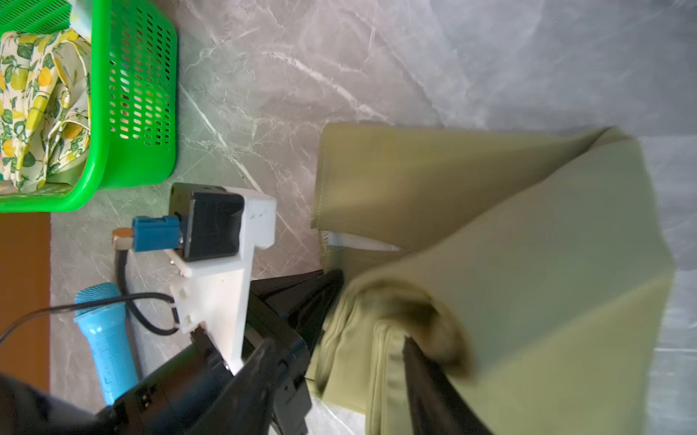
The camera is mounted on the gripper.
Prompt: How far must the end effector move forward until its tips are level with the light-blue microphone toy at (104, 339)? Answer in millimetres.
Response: 141 millimetres

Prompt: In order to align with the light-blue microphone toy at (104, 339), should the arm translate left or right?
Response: left

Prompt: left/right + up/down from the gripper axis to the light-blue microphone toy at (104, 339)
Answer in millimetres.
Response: left by 297 millimetres, down by 181 millimetres

